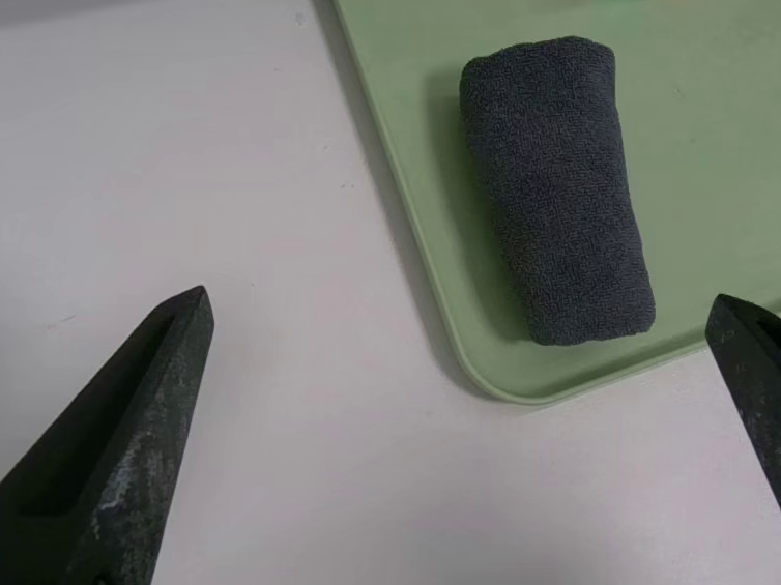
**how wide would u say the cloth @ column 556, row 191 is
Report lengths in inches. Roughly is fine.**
2 inches

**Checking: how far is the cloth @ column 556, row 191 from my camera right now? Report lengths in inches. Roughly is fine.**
10 inches

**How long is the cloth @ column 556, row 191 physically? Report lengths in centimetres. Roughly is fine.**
13 centimetres

